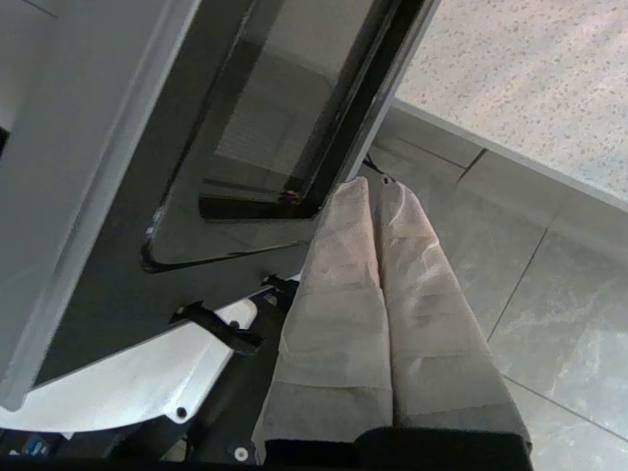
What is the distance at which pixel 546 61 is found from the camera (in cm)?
34.2

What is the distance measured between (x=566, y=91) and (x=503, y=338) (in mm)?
833

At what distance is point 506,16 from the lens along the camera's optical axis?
34.6 cm

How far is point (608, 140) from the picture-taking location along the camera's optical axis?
0.34m

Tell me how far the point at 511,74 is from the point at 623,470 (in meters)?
1.05

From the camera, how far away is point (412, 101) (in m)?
0.36

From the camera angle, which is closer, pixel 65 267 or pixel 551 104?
pixel 65 267

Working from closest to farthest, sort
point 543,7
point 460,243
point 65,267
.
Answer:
point 65,267
point 543,7
point 460,243

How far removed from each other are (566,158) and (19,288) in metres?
0.35

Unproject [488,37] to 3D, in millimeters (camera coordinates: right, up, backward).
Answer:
(129, 147, -350)

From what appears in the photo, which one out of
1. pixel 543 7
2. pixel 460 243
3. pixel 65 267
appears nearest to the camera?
pixel 65 267

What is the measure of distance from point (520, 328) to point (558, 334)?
7.8cm

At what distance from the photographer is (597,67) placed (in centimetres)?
33.5

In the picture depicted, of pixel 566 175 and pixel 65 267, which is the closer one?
pixel 65 267

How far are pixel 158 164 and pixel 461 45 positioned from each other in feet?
1.02

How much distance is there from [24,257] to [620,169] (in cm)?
36.8

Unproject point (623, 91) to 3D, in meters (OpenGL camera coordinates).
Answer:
(0.219, 0.102, -0.332)

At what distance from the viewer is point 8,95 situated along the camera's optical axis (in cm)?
104.5

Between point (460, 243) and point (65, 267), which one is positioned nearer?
point (65, 267)

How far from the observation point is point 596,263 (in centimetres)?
99.6

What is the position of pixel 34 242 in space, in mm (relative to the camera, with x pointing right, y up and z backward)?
(-57, -1, -98)

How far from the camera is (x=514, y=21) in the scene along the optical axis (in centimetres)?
34.6

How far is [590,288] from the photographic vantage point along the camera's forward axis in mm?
1003
